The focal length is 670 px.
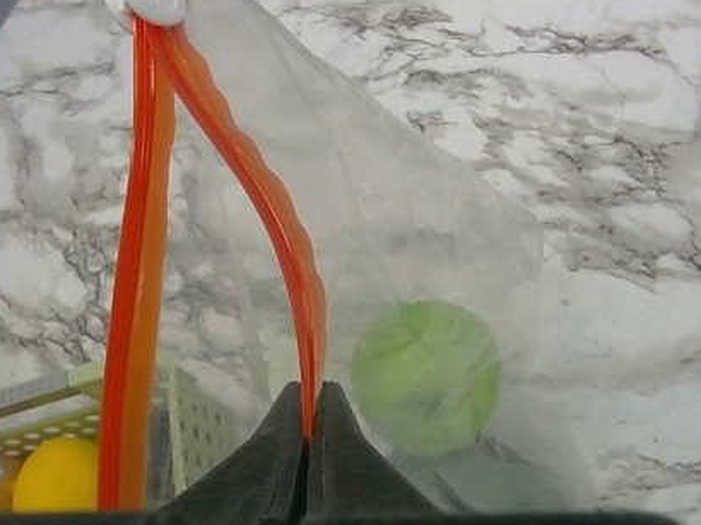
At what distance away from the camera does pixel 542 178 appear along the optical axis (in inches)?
16.24

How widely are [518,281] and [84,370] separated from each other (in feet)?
0.812

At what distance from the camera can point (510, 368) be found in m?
0.374

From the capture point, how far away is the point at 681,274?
0.363m

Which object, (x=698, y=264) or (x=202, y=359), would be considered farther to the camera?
(x=202, y=359)

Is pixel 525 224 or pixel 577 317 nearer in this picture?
pixel 577 317

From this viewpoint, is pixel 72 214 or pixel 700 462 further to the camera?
pixel 72 214

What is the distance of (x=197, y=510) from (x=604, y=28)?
17.67 inches

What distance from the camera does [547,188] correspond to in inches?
16.08

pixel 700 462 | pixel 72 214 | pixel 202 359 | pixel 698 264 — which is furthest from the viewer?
pixel 72 214

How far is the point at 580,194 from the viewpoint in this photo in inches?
15.79

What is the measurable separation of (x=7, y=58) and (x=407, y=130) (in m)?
0.410

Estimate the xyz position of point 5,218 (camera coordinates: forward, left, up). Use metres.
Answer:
(0.543, 0.280, 0.036)

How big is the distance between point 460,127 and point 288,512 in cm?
39.4

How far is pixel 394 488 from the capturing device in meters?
0.085

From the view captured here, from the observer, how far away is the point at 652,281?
0.367m

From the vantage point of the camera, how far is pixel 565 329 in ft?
1.213

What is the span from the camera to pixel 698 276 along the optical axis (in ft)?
1.182

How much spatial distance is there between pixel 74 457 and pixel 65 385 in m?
0.047

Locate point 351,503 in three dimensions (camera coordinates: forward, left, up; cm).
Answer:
(7.9, 0.0, -2.9)

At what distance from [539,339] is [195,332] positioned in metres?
0.221

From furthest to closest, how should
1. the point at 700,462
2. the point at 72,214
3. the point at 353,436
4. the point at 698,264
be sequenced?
the point at 72,214 → the point at 698,264 → the point at 700,462 → the point at 353,436

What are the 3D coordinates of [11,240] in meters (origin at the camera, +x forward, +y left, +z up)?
(0.530, 0.270, 0.017)
